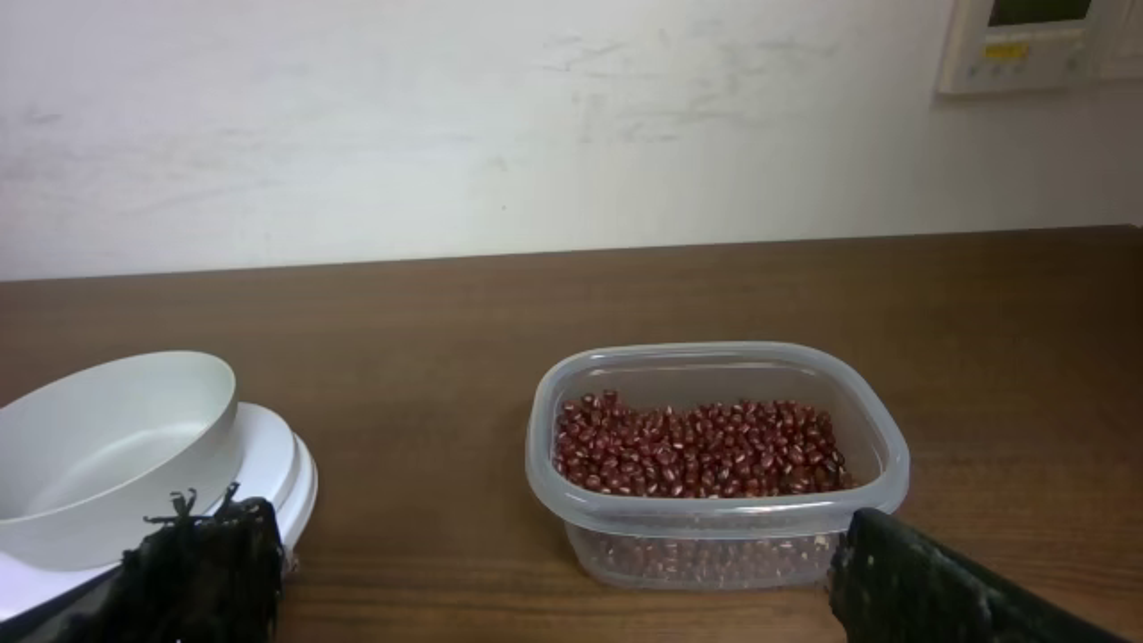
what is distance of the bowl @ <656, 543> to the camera Depth: 24.2 centimetres.
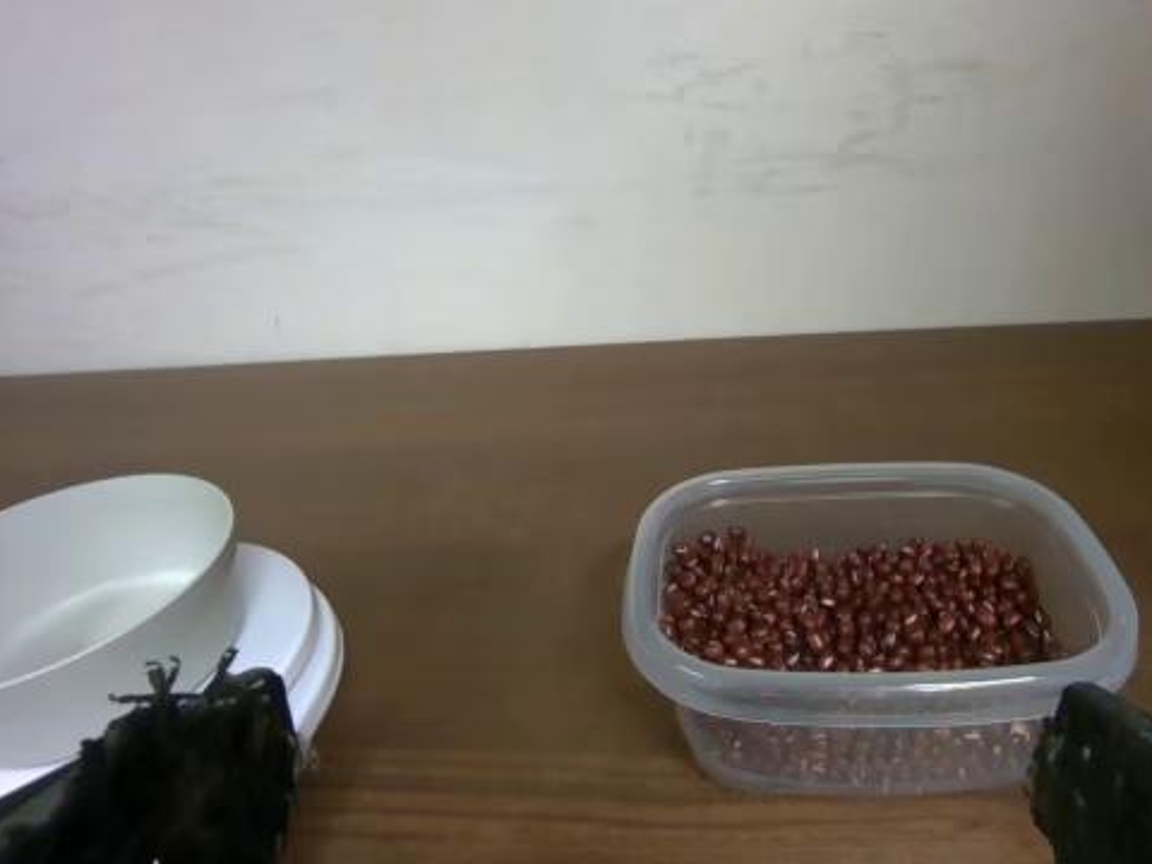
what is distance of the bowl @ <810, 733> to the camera Depth: 23.9 centimetres.
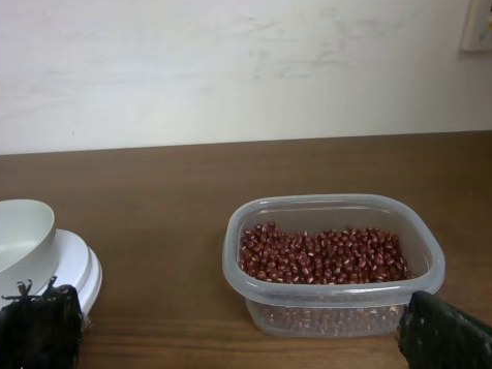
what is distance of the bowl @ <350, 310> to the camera Depth: 23.4 centimetres.
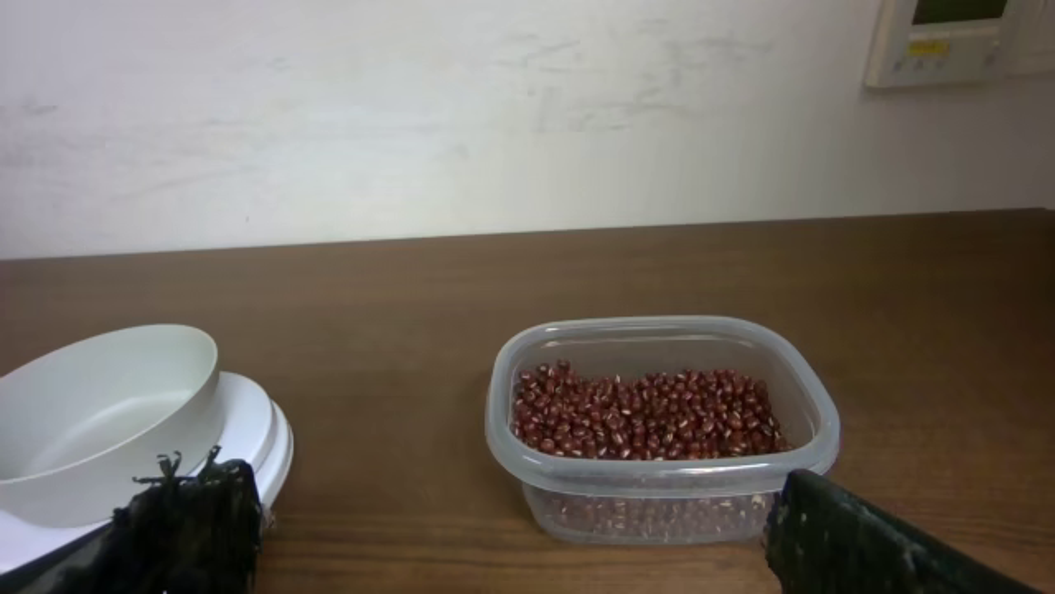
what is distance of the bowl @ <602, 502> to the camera Depth: 24.2 centimetres.
